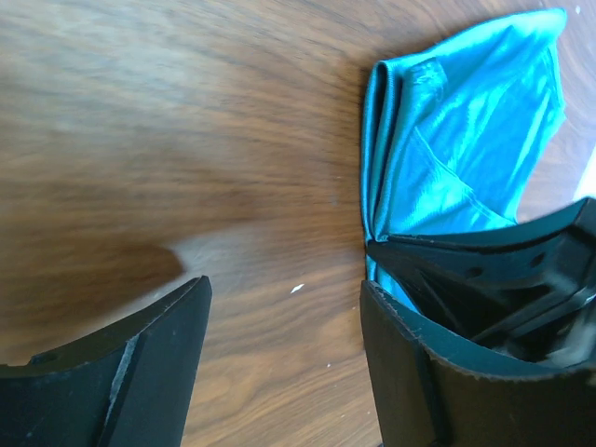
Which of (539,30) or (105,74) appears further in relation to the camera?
(539,30)

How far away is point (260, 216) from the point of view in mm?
174

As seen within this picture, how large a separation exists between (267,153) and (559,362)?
0.463 ft

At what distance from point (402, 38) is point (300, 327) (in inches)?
6.98

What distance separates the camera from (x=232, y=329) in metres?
0.188

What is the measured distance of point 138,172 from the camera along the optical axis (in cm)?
13.0

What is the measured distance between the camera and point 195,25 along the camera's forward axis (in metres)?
0.125

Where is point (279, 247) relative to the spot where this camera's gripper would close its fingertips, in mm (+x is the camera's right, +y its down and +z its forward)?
(-4, -14, 42)

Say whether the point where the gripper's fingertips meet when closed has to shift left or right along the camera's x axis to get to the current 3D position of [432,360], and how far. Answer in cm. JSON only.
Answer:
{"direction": "right", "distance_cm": 3.3}

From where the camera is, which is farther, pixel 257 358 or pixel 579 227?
pixel 257 358

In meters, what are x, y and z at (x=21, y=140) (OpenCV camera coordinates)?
(-0.082, -0.025, 0.105)

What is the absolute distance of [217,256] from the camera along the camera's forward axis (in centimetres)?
16.6

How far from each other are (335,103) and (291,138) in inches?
1.24

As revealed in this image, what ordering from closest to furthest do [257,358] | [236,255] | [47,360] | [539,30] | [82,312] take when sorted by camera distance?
[47,360] < [82,312] < [236,255] < [257,358] < [539,30]

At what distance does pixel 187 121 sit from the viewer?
0.443 feet

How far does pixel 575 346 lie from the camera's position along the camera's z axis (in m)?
0.127

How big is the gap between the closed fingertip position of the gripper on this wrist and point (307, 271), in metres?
0.065

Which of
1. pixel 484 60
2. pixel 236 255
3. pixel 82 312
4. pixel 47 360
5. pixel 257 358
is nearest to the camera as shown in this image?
pixel 47 360

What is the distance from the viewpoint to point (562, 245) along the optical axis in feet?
0.451

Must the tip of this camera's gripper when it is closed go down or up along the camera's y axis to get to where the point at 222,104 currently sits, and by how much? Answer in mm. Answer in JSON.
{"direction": "up", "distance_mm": 72}

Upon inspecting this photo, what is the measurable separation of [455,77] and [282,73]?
5.58 inches

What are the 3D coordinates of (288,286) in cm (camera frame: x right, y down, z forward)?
(-0.9, 3.4, 20.5)

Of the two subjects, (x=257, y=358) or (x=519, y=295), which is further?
(x=257, y=358)

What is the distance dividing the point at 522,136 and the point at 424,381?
0.361m

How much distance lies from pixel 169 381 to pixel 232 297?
0.080 m

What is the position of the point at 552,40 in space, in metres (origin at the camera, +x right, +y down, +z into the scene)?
(0.210, -0.157, 0.303)

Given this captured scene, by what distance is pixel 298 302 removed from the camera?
0.216 m
